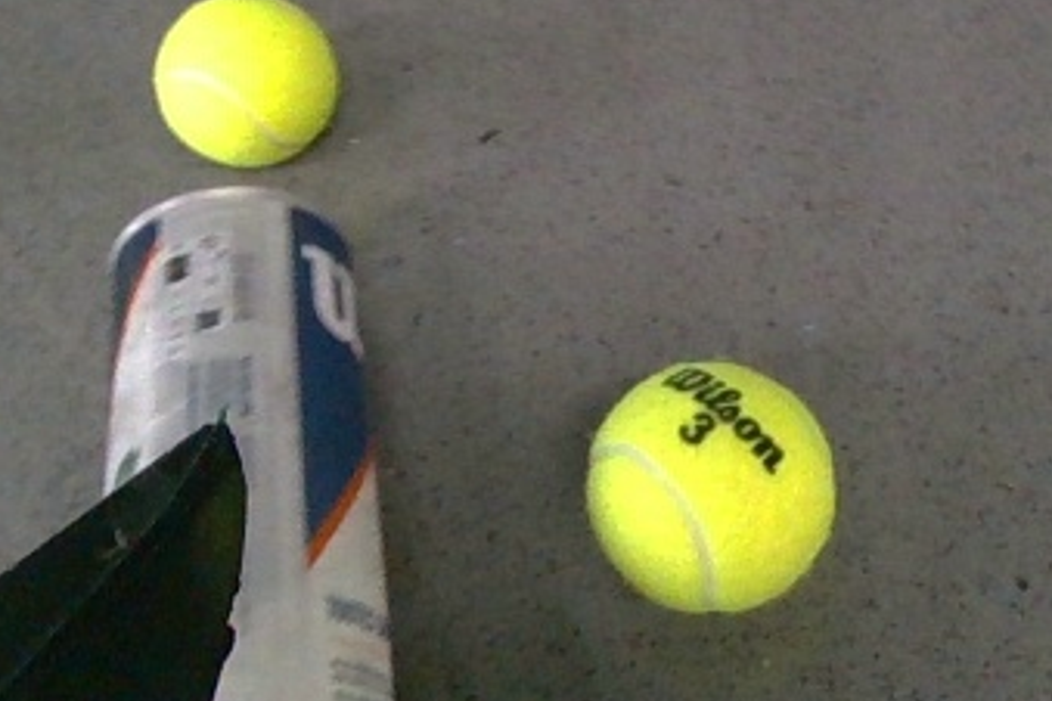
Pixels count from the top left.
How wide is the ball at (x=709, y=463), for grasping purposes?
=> Around 2.5 in, I'd say.
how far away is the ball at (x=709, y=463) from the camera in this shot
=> It's 12.2 in away.
